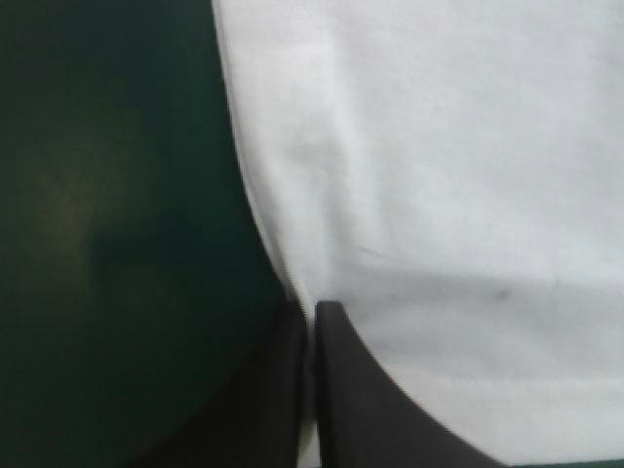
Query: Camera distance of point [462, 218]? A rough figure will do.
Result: 11 centimeters
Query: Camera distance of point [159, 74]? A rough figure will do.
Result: 10 centimeters
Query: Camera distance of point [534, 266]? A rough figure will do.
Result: 12 centimeters
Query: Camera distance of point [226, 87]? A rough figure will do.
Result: 10 centimeters
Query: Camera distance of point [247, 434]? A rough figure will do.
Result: 7 centimeters
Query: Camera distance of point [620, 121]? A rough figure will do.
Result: 11 centimeters
